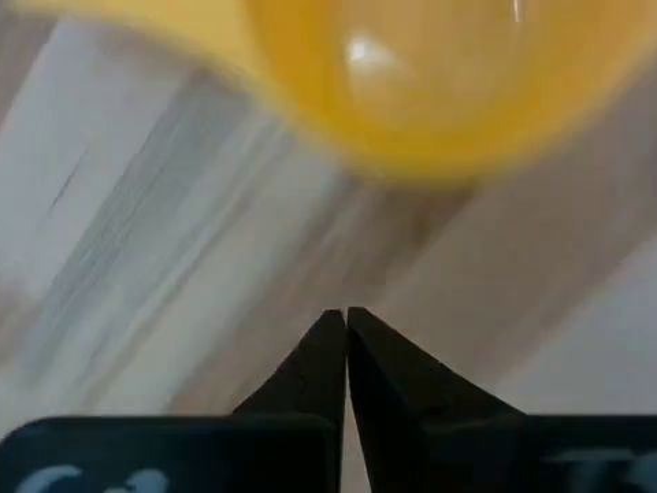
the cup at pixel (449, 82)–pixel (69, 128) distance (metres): 0.118
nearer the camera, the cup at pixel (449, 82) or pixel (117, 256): cup at pixel (449, 82)
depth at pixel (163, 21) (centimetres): 12.8
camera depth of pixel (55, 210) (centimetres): 14.4
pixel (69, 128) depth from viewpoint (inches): 5.4
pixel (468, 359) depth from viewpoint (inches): 5.4
